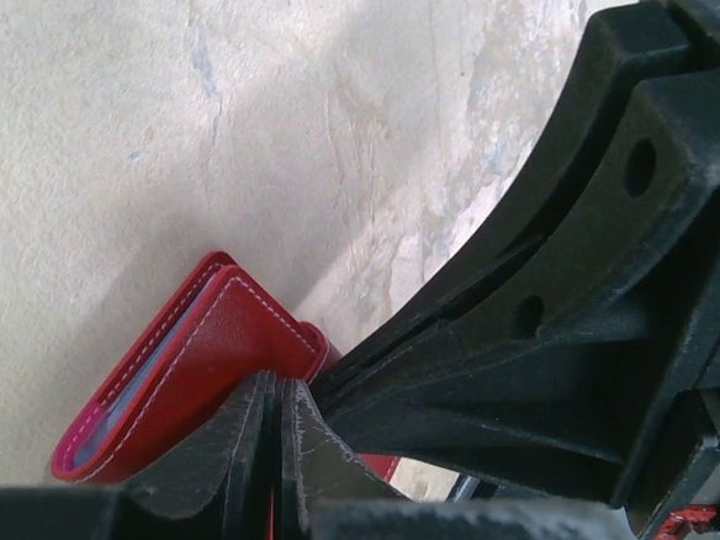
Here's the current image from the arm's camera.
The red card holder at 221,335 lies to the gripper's left.
